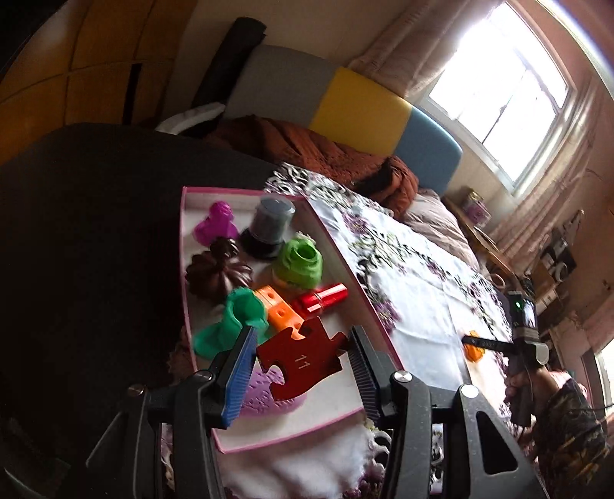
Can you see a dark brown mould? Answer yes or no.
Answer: Yes
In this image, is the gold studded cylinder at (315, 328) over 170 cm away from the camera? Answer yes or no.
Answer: Not found
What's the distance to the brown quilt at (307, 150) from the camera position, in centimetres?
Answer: 72.3 cm
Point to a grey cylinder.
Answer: (273, 221)
